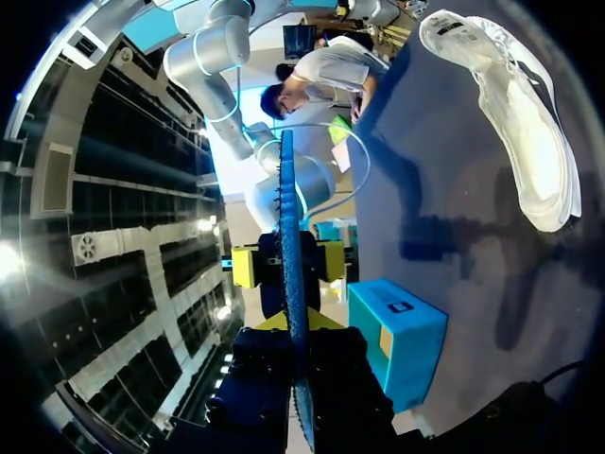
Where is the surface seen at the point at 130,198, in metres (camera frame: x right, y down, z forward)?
(-3.784, -0.747, 3.205)

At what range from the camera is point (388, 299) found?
47.0 cm

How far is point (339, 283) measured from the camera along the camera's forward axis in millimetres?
1789

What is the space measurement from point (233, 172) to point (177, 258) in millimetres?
4122

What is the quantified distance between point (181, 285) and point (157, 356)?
7.132ft

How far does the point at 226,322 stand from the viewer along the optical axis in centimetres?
662.6

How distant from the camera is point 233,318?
21.972 feet

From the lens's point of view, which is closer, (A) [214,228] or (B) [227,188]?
(B) [227,188]

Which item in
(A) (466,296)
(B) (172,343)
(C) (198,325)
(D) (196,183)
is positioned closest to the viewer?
(A) (466,296)

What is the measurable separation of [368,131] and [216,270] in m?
6.835

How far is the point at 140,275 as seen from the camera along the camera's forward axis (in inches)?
131.99

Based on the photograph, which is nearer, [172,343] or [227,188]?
[227,188]

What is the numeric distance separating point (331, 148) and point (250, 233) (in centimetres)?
137.1

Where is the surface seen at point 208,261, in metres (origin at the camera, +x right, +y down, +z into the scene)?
(-3.072, 0.988, 6.094)

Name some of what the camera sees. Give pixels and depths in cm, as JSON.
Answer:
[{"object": "insole", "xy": [286, 218], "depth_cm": 8.9}]

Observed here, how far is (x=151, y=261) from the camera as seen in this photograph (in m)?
3.764

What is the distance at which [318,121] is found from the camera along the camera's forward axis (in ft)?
6.410

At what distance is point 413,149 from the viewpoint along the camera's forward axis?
404 millimetres
